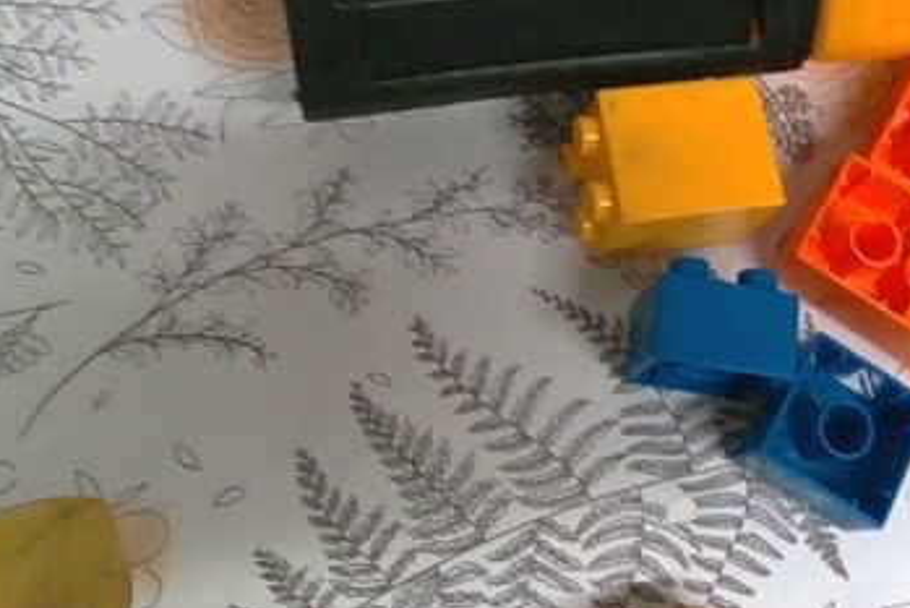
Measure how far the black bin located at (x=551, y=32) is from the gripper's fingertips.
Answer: 144 mm.
